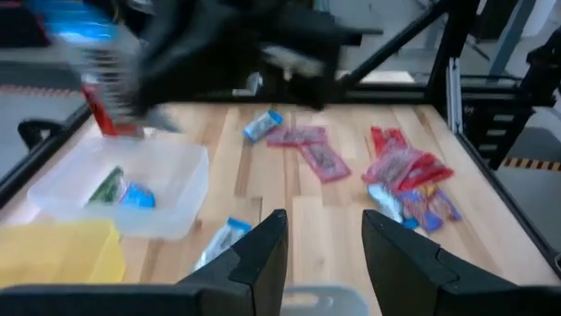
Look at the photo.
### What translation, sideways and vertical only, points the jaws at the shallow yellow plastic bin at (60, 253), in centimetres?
Left: 28.6 centimeters; down: 15.2 centimeters

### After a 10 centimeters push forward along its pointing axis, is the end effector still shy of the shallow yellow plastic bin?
Yep

